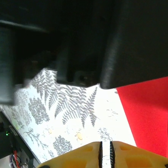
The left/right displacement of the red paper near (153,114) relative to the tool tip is 0.040 metres right.
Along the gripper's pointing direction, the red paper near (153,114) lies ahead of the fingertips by 0.034 metres.
